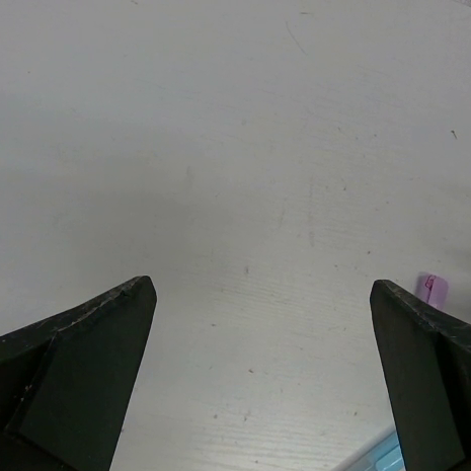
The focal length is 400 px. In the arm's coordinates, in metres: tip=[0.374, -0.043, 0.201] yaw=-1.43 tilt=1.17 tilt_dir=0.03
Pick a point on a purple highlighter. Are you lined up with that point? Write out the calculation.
Purple highlighter: at (432, 289)
Where the gripper would land if lowered straight down: (215, 322)
Offset right in the image ~ 0.196 m
Offset up in the image ~ 0.033 m
Image right, in the arm's axes = (cos(yaw), sin(yaw)) = (cos(-1.43), sin(-1.43)) = (0.140, -0.990)
Image up, in the arm's axes = (-sin(yaw), cos(yaw)) = (0.990, 0.140)
Move = offset right * image right + offset up * image up = 0.196 * (0.140, -0.990) + 0.033 * (0.990, 0.140) = (0.060, -0.189) m
New position = tip + move = (0.374, -0.043) + (0.060, -0.189) = (0.434, -0.232) m
Length of the move = sqrt(0.060**2 + (-0.189)**2) = 0.198 m
Lined up (within 0.02 m)? 0.198 >= 0.02, so no
